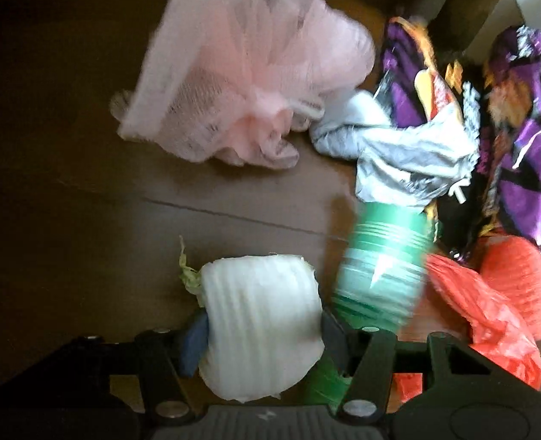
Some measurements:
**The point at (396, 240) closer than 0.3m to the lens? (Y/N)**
Y

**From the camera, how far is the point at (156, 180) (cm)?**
~22.3cm

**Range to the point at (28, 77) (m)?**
~0.208m

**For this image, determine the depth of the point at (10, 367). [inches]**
~7.0in

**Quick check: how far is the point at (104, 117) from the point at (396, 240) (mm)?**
~227mm

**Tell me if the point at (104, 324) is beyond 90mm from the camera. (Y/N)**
Y

